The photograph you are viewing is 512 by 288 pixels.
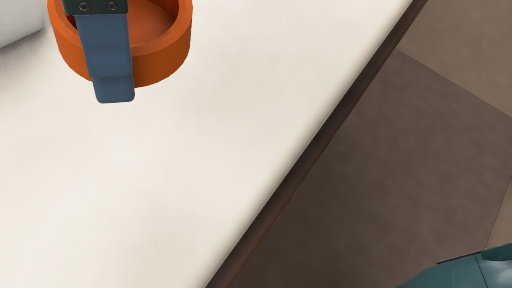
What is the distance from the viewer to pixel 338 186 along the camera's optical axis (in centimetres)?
127.2

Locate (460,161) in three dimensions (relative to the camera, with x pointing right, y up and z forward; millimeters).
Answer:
(634, -54, 1392)

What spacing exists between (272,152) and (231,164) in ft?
0.139

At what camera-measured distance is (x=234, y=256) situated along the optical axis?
416 mm

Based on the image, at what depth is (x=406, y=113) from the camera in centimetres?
145.0

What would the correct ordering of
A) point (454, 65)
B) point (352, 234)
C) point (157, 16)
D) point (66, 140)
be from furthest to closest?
point (454, 65)
point (352, 234)
point (66, 140)
point (157, 16)

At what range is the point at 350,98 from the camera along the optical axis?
0.535 meters

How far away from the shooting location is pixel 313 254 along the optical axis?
115.9 centimetres

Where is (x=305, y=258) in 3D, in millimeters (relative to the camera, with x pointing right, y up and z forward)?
(127, -293, 1150)

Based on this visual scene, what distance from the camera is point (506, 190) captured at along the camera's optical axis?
1369mm

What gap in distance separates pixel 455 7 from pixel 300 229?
1.179 metres

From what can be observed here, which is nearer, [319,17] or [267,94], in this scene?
[267,94]

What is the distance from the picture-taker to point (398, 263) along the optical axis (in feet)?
3.897

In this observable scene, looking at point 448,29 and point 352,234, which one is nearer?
point 352,234

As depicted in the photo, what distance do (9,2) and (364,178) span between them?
1071 mm

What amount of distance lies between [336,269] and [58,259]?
0.909m

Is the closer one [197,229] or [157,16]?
[157,16]

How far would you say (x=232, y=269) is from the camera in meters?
0.410

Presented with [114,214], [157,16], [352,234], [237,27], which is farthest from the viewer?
[352,234]

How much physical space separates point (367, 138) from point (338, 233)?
1.087ft

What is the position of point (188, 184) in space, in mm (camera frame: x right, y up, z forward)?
(-60, -36, 397)

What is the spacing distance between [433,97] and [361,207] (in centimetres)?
51.6

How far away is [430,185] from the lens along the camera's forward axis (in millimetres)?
1328
